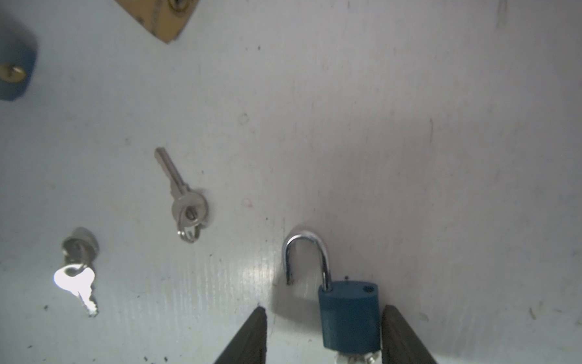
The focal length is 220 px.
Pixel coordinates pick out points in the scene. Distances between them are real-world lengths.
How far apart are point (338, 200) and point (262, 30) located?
0.218 feet

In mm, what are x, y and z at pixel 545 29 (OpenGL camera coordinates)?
(81, 46, -62)

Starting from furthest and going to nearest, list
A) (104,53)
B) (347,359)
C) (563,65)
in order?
(104,53) → (347,359) → (563,65)

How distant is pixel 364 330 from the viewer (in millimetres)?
77

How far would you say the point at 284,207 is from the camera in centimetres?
9.3

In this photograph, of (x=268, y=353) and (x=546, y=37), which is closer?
(x=546, y=37)

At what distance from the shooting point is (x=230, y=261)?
4.03 inches

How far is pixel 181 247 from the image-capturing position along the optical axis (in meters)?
0.108

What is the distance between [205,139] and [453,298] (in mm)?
119

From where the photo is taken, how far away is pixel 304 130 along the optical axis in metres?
0.087

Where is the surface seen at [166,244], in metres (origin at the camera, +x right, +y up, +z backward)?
(-0.058, -0.029, -0.110)

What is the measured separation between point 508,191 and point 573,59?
0.043m

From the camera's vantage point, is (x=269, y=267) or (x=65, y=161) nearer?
(x=269, y=267)

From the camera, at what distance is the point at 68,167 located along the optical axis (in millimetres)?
119

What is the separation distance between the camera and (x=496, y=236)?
0.071 m

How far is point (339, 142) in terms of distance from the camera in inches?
3.29

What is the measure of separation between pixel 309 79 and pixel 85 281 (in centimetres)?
14.7

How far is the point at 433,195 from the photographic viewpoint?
0.076 meters

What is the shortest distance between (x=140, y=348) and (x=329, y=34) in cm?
17.1

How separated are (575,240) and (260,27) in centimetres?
13.7

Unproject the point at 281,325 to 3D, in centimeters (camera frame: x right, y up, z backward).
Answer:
(-0.4, -6.4, -10.0)

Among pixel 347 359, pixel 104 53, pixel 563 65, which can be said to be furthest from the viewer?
pixel 104 53
